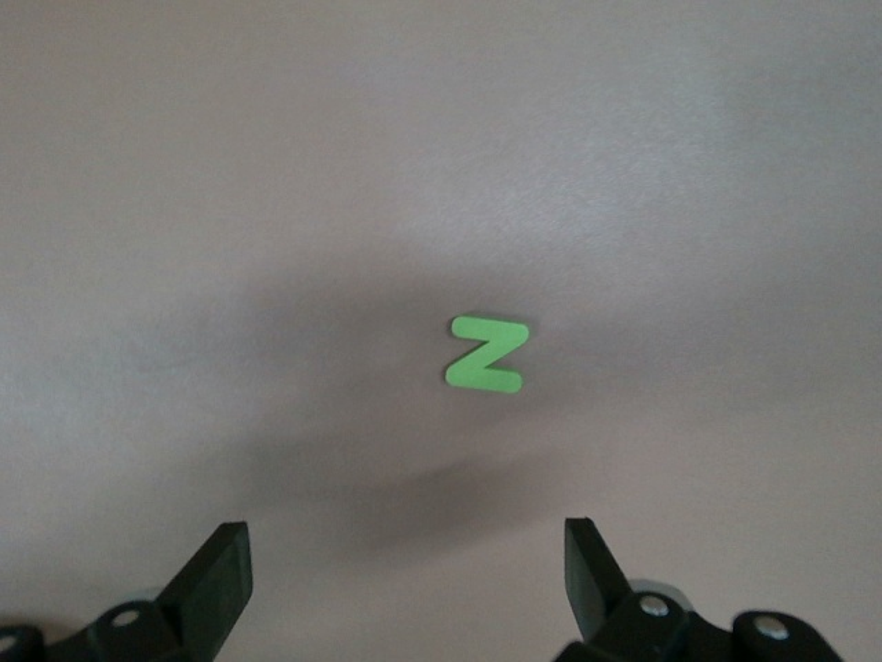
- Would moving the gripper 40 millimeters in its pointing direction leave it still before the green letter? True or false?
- True
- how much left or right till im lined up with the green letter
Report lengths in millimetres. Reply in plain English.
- The left/right gap between the gripper fingers and the green letter measures 36 millimeters to the right.
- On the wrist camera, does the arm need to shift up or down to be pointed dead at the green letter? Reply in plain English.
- In the camera picture, the vertical way to aim at the green letter is up.
